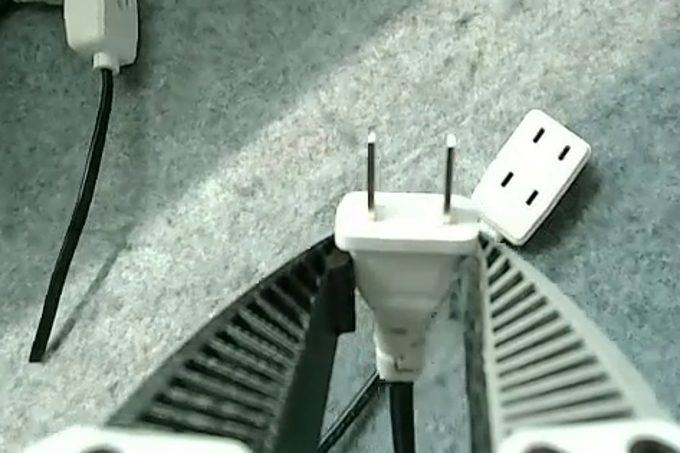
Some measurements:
What's the biggest dimension of the white outlet socket block? Measure in millimeters. Digits only.
49
How wide is the white outlet socket block, for grasping purposes? Measure in millimeters. Digits only.
30
Is the white two-prong plug nearer the camera than the black lead, or is it the reverse?
white two-prong plug
